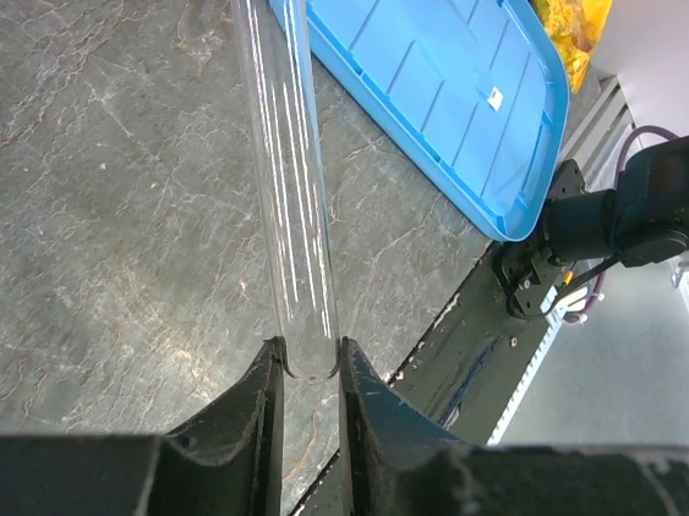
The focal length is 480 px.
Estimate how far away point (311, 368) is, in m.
0.138
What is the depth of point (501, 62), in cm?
44.9
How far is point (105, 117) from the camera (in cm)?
24.1
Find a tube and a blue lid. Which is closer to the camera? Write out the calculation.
Tube: at (275, 59), depth ≈ 11.8 cm
Blue lid: at (460, 75), depth ≈ 40.8 cm
Compare the depths: 11.8 < 40.8
Closer: tube
